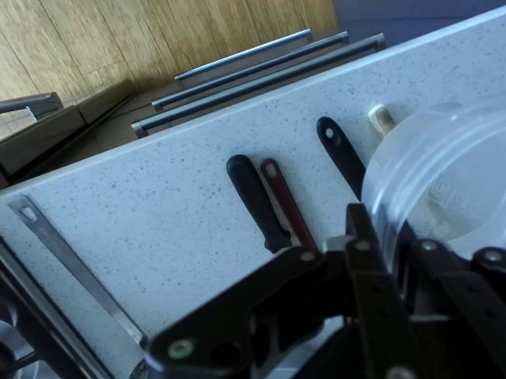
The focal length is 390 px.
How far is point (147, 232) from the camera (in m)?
0.446
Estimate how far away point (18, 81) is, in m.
1.170
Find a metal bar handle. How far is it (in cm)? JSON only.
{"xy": [374, 42], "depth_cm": 48.4}
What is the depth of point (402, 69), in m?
0.428
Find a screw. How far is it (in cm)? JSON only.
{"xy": [179, 349], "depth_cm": 8.4}
